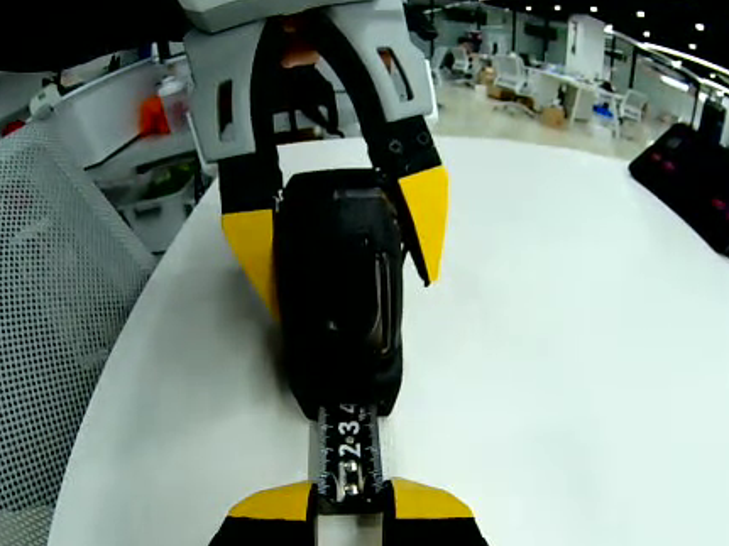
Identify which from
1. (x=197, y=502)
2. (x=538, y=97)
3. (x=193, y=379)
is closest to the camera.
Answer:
(x=197, y=502)

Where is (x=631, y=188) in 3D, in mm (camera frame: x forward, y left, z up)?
(377, -361, 124)

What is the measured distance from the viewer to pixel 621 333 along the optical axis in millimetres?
179

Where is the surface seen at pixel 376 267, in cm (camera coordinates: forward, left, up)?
(11.6, -0.4, 0.2)

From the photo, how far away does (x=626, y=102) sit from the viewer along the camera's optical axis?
11.605 feet

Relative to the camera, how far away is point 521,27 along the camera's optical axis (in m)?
4.049

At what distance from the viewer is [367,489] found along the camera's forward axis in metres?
0.106

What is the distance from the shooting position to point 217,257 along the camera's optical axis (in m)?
0.248

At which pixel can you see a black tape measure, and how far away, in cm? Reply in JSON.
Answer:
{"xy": [339, 300], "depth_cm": 11.8}

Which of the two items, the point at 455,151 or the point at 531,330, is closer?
the point at 531,330

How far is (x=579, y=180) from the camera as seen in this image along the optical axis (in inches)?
14.79

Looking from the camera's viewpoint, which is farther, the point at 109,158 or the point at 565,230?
the point at 109,158

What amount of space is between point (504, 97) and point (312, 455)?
4723mm

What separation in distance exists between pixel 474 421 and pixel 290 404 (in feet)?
0.273

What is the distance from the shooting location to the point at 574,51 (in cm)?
382.9

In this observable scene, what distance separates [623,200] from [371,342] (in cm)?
39.6

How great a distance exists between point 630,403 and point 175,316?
10.52 inches

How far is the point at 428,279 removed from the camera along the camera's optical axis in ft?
0.490
